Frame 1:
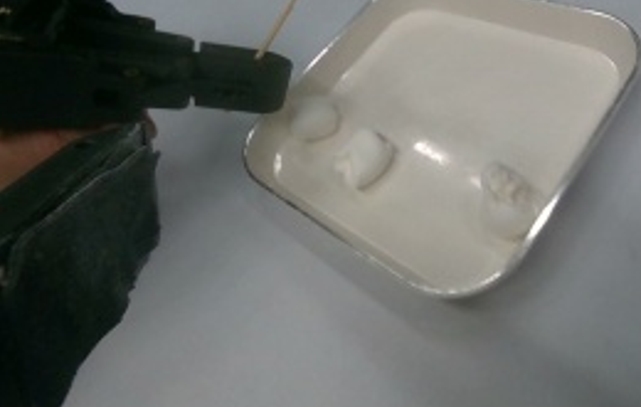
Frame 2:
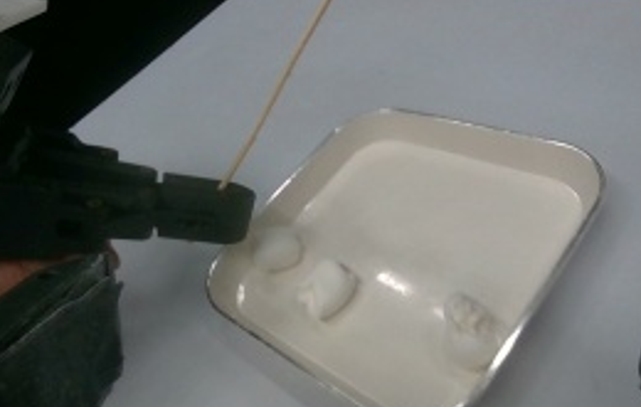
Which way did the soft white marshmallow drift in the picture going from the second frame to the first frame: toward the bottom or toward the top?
toward the top
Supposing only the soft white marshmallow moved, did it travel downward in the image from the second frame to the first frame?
no
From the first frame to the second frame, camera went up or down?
up
